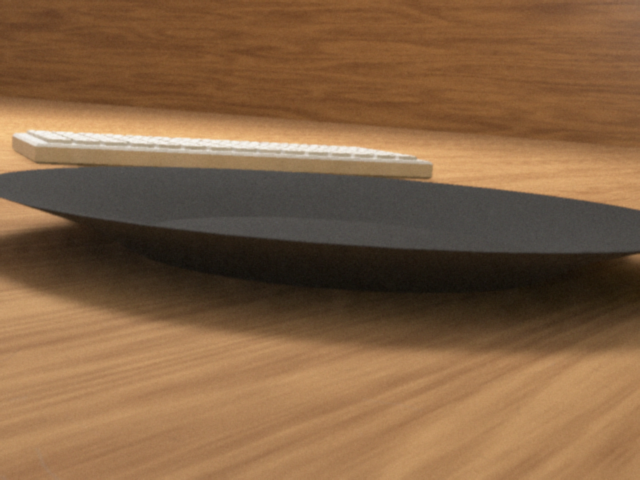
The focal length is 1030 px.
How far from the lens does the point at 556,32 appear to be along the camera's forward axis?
8.709 ft

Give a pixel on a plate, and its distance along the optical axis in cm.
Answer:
(333, 221), 43.3 cm

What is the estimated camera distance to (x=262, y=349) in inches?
8.62

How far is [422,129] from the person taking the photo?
9.454 ft

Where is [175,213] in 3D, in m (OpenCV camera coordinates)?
(-0.057, -0.010, 0.408)

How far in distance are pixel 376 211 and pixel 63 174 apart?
0.134 metres

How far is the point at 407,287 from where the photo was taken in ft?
0.962

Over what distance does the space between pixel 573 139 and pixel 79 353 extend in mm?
2560

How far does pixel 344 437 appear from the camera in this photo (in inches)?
6.48

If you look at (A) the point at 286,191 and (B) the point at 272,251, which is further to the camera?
(A) the point at 286,191

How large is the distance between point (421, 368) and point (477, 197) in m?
0.253

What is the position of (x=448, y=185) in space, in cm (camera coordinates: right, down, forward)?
(5.9, -2.5, 47.4)

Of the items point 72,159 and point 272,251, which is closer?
point 272,251

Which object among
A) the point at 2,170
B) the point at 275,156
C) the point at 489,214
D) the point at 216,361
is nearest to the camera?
the point at 216,361

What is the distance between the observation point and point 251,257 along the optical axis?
28.0 centimetres

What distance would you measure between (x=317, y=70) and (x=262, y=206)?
2.657m

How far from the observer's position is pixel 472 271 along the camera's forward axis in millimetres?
284

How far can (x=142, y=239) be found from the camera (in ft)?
0.956
